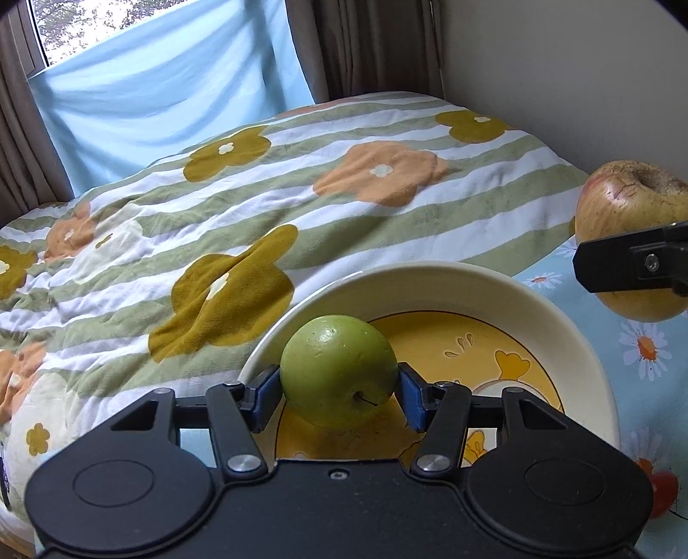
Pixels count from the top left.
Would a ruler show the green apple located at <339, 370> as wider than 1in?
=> Yep
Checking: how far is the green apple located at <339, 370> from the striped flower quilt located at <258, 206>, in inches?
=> Around 23in
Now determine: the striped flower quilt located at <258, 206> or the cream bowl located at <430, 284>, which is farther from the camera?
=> The striped flower quilt
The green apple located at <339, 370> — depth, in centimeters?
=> Around 12cm
